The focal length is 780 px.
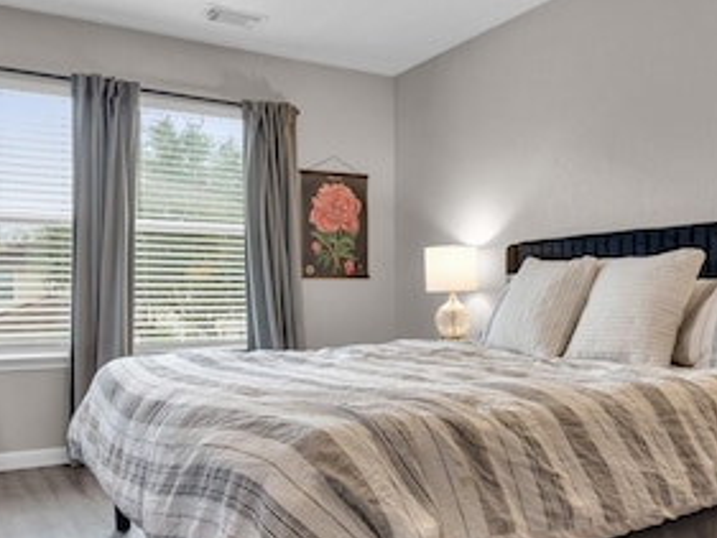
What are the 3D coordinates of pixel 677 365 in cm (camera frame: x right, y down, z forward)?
(125, 38, 294)

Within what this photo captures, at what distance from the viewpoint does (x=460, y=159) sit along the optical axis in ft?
17.4

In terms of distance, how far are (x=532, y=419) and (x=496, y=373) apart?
66 centimetres

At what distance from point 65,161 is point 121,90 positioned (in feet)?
1.81

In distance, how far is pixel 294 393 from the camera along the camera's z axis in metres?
2.32

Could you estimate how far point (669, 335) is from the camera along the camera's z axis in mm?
2908

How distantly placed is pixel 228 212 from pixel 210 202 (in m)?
0.14

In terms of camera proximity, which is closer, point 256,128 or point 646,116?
point 646,116

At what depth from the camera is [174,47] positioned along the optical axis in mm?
5285

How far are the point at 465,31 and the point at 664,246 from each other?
7.28 feet

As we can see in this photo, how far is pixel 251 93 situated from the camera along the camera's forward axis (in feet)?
18.2

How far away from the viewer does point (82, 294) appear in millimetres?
4883

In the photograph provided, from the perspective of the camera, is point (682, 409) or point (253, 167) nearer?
point (682, 409)

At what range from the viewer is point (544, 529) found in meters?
1.92

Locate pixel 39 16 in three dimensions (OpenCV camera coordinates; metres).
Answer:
(-1.92, -1.55, 4.89)

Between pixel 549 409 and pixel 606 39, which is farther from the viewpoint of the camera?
pixel 606 39

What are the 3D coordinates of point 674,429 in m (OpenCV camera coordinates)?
(0.92, 0.46, 2.19)

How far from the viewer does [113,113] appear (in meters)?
4.97

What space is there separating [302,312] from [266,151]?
1.16m

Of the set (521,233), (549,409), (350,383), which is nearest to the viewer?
(549,409)

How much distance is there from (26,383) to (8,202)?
1.07m

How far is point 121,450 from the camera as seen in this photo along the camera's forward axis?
2641 mm

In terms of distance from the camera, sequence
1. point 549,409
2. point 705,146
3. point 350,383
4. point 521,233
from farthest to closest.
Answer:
point 521,233 > point 705,146 > point 350,383 > point 549,409
